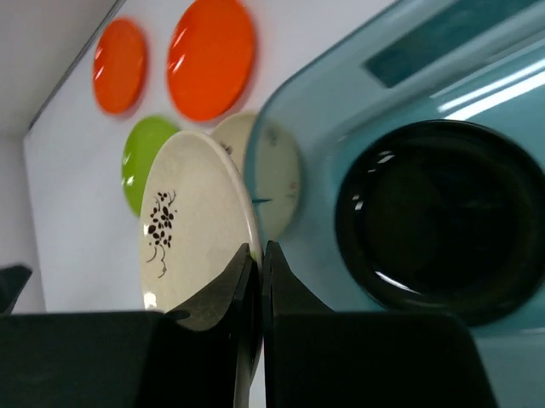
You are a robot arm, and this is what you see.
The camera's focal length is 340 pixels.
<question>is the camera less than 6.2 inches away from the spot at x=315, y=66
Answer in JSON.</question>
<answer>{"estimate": false}</answer>
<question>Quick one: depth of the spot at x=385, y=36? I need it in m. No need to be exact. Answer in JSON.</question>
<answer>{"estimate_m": 0.21}</answer>
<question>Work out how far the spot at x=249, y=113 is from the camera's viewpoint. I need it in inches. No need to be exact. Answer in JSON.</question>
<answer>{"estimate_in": 14}</answer>
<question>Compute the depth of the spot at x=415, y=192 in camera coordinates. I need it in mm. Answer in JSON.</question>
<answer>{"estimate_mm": 244}</answer>
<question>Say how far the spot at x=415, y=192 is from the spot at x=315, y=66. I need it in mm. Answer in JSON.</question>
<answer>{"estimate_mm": 115}</answer>
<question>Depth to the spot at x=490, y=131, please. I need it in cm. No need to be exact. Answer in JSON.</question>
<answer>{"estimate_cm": 21}</answer>
